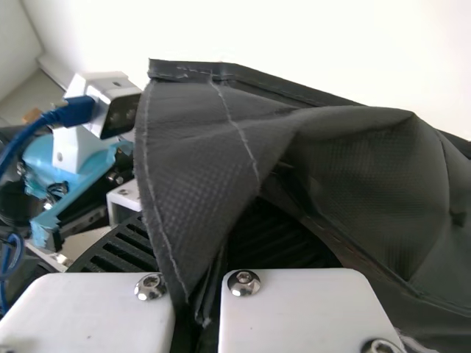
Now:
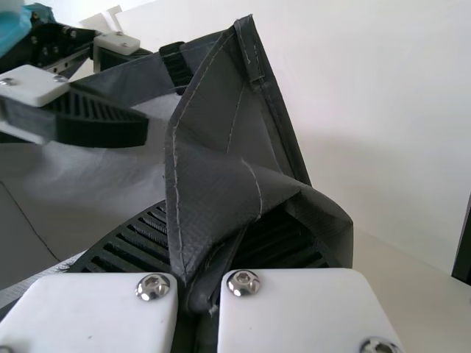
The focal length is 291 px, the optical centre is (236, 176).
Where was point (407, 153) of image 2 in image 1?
out of view
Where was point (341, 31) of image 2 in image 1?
out of view
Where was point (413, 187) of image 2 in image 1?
out of view
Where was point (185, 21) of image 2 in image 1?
[303, 33]
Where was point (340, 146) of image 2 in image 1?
out of view
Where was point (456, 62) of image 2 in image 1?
out of view
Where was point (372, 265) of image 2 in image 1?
out of view
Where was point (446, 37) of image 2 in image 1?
out of view
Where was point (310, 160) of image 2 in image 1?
out of view
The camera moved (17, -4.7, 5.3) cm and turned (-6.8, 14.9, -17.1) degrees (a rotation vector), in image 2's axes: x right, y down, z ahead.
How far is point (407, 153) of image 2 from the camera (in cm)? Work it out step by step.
Match in image 1: out of view, so can't triangulate
Depth by eye: about 32.8 cm
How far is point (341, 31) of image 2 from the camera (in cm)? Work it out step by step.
Match in image 1: out of view, so can't triangulate
Depth by eye: about 30.1 cm
